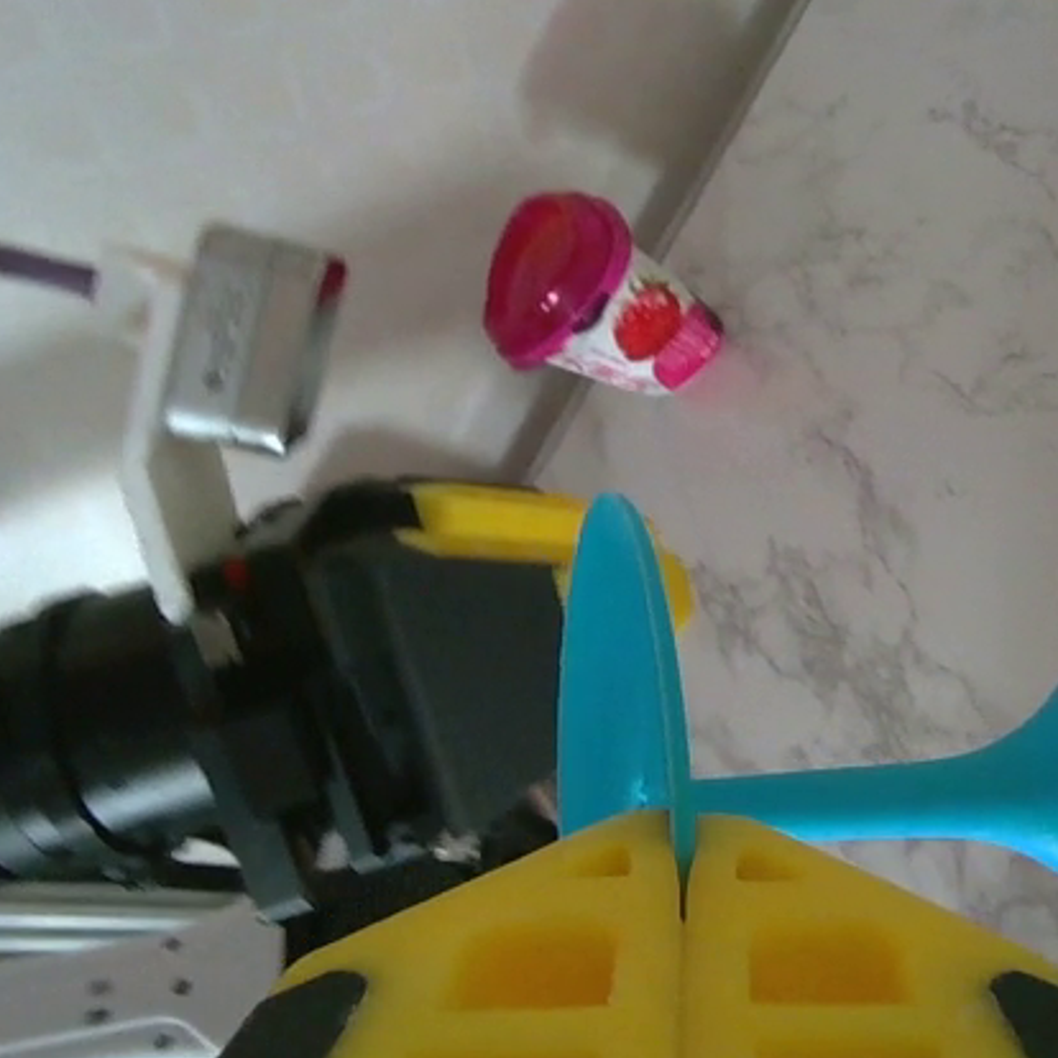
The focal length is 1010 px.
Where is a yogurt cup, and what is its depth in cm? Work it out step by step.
Position in the image: (581, 300)
Edges: (492, 270), (711, 312)
Size in the image = √((711 - 492)² + (312 - 270)²) = 223 px
Real size ≈ 11.9 cm
Depth = focal length · real size / size in the image = 1010 · 11.9 / 223 = 53.9 cm
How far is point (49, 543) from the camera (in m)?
0.578
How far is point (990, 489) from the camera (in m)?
0.413
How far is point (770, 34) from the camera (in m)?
0.677
